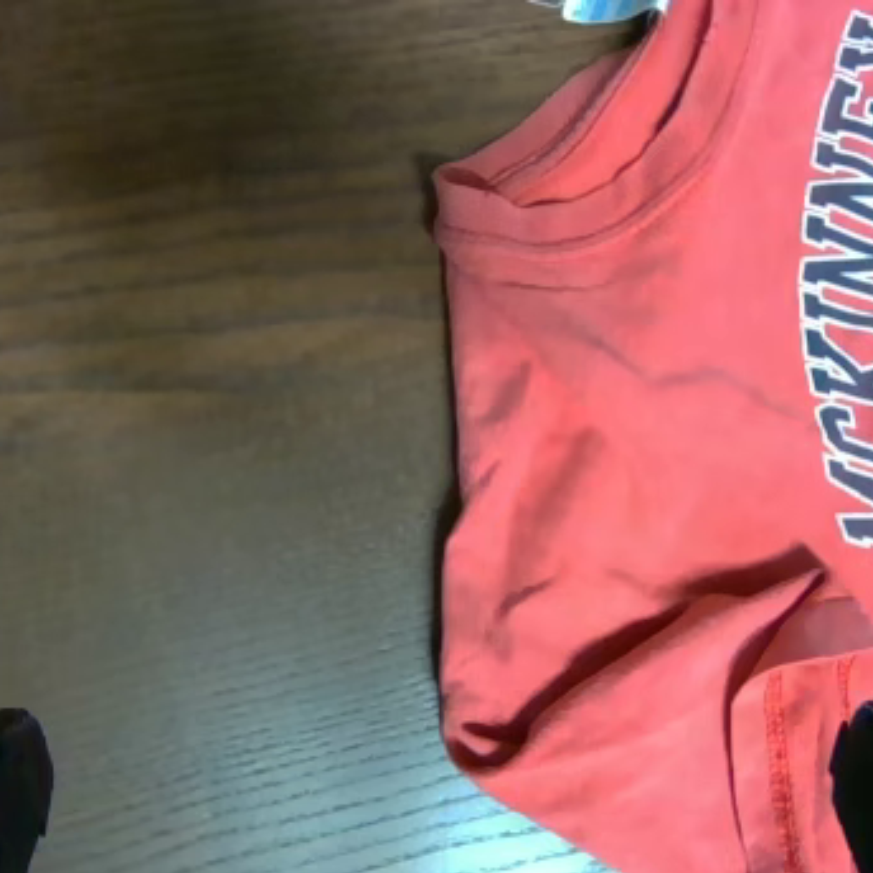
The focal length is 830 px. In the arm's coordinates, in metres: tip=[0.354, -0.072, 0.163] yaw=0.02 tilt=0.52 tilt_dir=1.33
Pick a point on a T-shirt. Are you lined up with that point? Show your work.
T-shirt: at (848, 244)
Where the gripper would land: (361, 584)
Error right in the image ≈ 0.169 m
Error up in the image ≈ 0.120 m
Image right, in the arm's axes = (cos(yaw), sin(yaw)) = (cos(0.02), sin(0.02)) = (1.000, 0.020)
Image up, in the arm's axes = (-sin(yaw), cos(yaw)) = (-0.020, 1.000)
Move = error right × image right + error up × image up = 0.169 × (1.000, 0.020) + 0.120 × (-0.020, 1.000) = (0.167, 0.123) m
New position = tip + move = (0.354, -0.072) + (0.167, 0.123) = (0.521, 0.051) m
Length of the move = √(0.167² + 0.123²) = 0.207 m
Lined up (within 0.02 m)? 0.207 ≥ 0.02, so no
